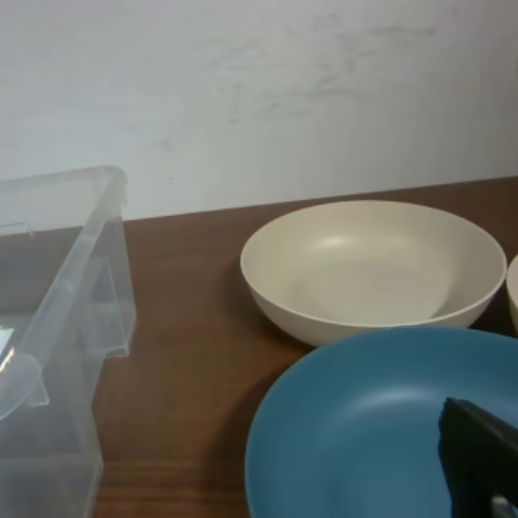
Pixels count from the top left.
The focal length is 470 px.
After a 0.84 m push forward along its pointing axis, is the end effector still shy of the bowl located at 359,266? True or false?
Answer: False
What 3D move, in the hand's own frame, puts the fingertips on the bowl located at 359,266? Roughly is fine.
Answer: The fingertips will meet the bowl located at 359,266 after a gripper-frame move of 0.16 m to the right, 0.12 m down and 0.33 m forward.
